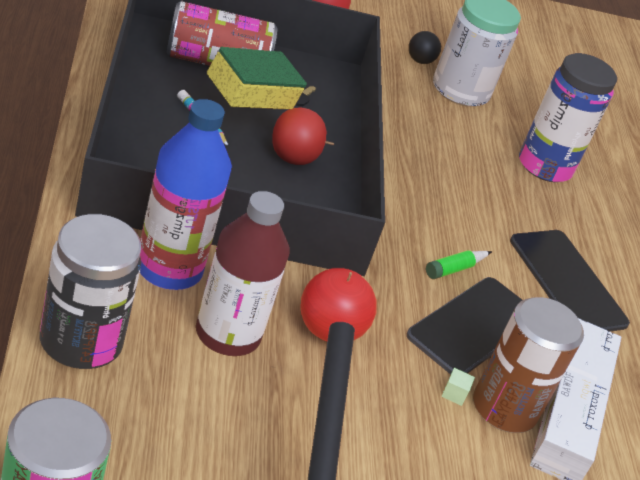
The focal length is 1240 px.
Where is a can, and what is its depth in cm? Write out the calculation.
Location: (527, 364)
Edges: (497, 428), (559, 303)
Apparent span = √((559 - 497)² + (428 - 303)²) = 140 px
True span ≈ 13.2 cm
Depth = focal length · true span / apparent span = 1240 · 13.2 / 140 = 116.9 cm
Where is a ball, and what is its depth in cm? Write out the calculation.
Location: (424, 47)
Edges: (408, 47), (440, 47)
Apparent span = 440 - 408 = 32 px
True span ≈ 4.1 cm
Depth = focal length · true span / apparent span = 1240 · 4.1 / 32 = 158.9 cm
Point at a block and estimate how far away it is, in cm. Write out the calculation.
Location: (458, 387)
Edges: (452, 400), (464, 373)
Apparent span = √((464 - 452)² + (400 - 373)²) = 30 px
True span ≈ 2.8 cm
Depth = focal length · true span / apparent span = 1240 · 2.8 / 30 = 115.7 cm
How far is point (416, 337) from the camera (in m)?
1.221
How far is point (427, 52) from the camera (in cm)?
159.9
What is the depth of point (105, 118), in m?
1.365
